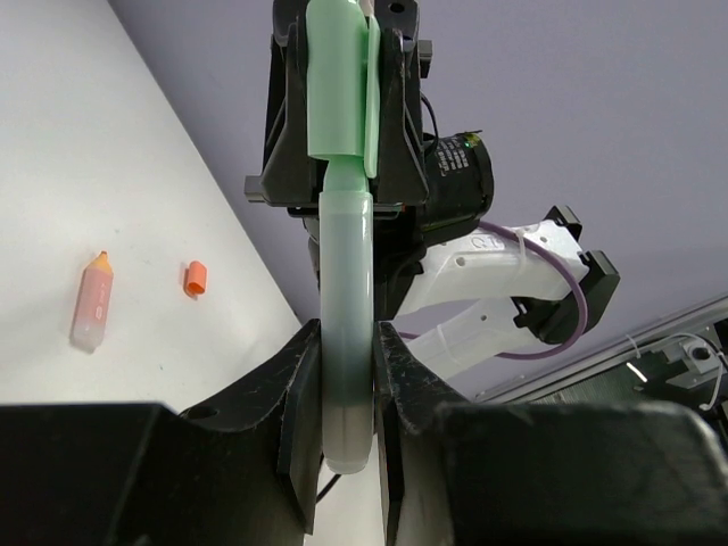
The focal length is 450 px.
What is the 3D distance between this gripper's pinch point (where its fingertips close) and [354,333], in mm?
31

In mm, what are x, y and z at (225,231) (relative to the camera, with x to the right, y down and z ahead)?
(-222, -75, 698)

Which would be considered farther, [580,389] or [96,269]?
[580,389]

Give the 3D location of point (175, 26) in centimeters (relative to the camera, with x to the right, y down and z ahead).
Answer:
(-32.2, -42.5, 74.0)

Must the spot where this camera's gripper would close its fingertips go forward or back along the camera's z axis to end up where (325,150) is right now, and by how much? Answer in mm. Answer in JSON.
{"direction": "back", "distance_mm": 35}

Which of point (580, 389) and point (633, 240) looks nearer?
point (633, 240)

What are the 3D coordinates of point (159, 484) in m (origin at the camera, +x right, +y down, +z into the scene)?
(-0.015, 0.015, 0.032)

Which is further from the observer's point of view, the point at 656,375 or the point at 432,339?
the point at 656,375

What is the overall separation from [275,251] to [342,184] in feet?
2.408

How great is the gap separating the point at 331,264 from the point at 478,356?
407mm

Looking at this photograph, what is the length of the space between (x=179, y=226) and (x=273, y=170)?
47.4cm

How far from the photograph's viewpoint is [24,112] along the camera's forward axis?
419 mm

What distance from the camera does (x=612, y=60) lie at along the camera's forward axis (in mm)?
700

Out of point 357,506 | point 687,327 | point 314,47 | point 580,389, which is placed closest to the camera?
point 314,47

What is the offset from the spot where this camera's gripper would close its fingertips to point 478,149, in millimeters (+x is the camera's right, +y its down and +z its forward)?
(76, -98, 131)

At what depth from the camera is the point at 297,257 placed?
830 millimetres

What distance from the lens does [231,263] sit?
66.9cm

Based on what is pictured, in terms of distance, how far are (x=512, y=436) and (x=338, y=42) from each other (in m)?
0.108

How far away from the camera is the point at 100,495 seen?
0.030m

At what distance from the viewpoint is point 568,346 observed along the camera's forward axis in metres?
0.457

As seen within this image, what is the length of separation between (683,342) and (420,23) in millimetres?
723

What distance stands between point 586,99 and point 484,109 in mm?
165

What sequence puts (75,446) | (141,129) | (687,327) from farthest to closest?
(687,327)
(141,129)
(75,446)

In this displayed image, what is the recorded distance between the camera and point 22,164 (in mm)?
388

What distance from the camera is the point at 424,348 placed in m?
0.510

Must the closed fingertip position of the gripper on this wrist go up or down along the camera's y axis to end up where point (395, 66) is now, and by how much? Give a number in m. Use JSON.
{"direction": "up", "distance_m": 0.074}

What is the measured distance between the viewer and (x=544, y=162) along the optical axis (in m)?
0.753
